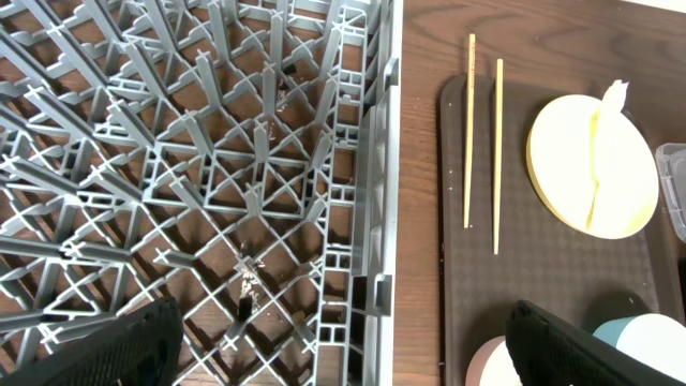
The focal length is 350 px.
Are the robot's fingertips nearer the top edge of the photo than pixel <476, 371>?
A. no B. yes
B
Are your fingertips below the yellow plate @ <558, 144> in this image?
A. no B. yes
B
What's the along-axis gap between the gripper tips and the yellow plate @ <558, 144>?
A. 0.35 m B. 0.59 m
A
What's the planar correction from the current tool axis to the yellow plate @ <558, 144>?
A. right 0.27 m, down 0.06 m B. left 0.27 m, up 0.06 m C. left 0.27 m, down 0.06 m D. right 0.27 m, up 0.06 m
A
